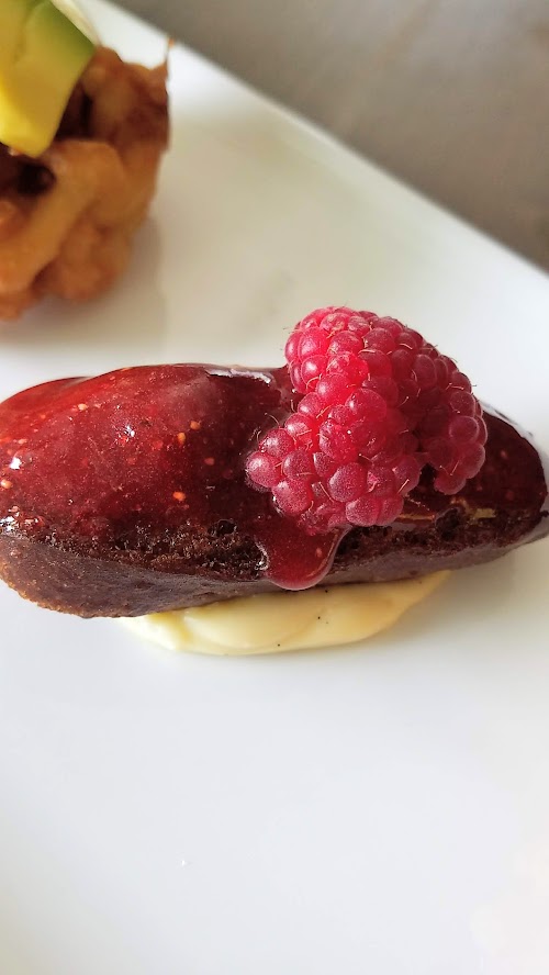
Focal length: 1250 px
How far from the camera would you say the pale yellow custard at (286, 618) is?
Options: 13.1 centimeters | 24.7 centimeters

13.1 centimeters

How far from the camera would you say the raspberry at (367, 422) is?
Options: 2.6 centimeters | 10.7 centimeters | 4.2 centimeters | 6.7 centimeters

10.7 centimeters

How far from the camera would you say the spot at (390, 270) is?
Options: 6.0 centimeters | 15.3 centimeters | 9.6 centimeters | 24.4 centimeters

15.3 centimeters

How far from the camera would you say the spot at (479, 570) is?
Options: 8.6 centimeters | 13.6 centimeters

13.6 centimeters

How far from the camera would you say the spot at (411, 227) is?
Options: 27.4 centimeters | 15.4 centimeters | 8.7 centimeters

15.4 centimeters

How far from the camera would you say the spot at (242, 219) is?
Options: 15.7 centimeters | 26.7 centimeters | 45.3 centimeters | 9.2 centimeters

15.7 centimeters

